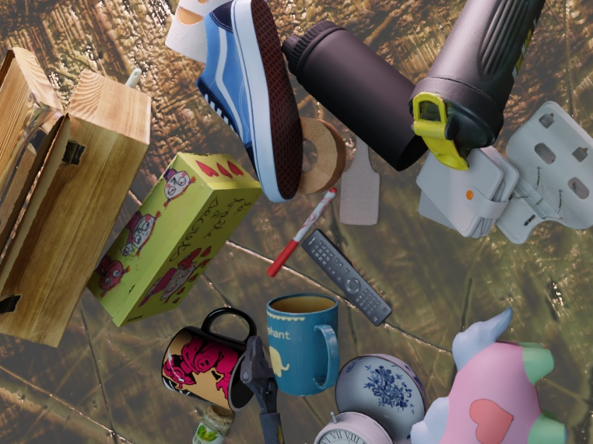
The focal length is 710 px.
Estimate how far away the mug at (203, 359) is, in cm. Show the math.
Edges: (224, 306), (224, 408)
Physical span across the view ≈ 12.8 cm
Apparent span = 408 - 306 = 102 px
Distance from the camera = focal length × physical span / apparent span = 710 × 12.8 / 102 = 89.1 cm
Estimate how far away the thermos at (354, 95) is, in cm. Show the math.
Edges: (291, 35), (425, 151)
Physical span across the view ≈ 20.3 cm
Apparent span = √((425 - 291)² + (151 - 35)²) = 177 px
Distance from the camera = focal length × physical span / apparent span = 710 × 20.3 / 177 = 81.4 cm
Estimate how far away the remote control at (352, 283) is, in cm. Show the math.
Edges: (308, 235), (385, 320)
Physical span across the view ≈ 13.9 cm
Apparent span = √((385 - 308)² + (320 - 235)²) = 115 px
Distance from the camera = focal length × physical span / apparent span = 710 × 13.9 / 115 = 85.8 cm
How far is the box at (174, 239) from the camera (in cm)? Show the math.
Edges: (233, 159), (112, 320)
Physical span across the view ≈ 25.2 cm
Apparent span = √((233 - 112)² + (320 - 159)²) = 201 px
Distance from the camera = focal length × physical span / apparent span = 710 × 25.2 / 201 = 89.0 cm
